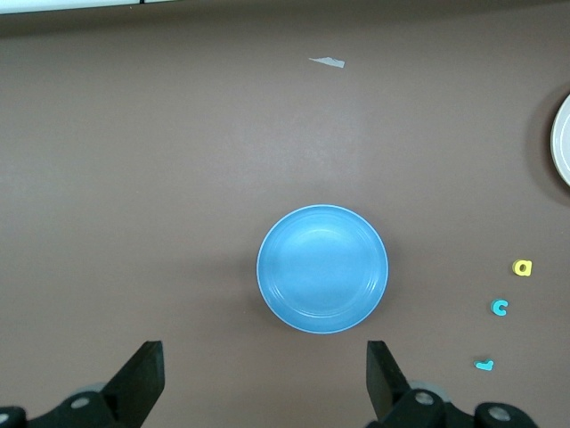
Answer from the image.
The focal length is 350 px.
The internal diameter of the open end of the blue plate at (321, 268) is 185 mm.
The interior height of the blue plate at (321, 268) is 15 mm.
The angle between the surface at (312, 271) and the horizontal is 1 deg.
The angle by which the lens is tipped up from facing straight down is 4 deg.
